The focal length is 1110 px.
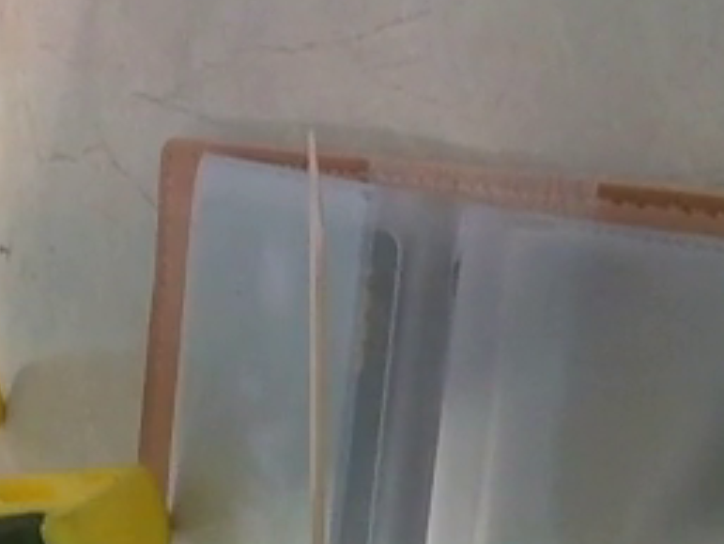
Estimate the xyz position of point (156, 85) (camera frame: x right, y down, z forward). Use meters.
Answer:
(-0.042, -0.038, 0.224)

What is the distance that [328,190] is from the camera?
178mm

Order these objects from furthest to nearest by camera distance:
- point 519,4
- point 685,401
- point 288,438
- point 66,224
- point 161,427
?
point 66,224, point 161,427, point 288,438, point 519,4, point 685,401

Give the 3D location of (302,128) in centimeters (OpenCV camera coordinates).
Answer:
(-1.0, -2.4, 18.6)

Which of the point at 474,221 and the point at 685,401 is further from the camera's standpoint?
the point at 474,221

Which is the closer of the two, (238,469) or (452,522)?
(452,522)

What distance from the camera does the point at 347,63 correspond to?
0.582 feet

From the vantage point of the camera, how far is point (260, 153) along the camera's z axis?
0.639 ft

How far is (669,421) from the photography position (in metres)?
0.131

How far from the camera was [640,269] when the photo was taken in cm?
13.4

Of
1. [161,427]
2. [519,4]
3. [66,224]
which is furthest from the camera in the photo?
[66,224]

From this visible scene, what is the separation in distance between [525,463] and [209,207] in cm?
8.6

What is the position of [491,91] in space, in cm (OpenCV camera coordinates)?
(1.8, -2.5, 15.3)

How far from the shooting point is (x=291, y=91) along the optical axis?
7.43 inches

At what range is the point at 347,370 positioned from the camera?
6.80 inches

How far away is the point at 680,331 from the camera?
13.0 cm

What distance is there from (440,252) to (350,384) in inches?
1.05

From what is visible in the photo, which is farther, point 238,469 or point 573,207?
point 238,469

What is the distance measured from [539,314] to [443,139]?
0.031 metres

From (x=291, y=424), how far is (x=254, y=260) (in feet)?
0.100

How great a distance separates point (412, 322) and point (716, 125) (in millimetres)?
55

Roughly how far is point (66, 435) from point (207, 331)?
64 millimetres

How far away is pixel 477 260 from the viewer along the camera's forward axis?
0.154m
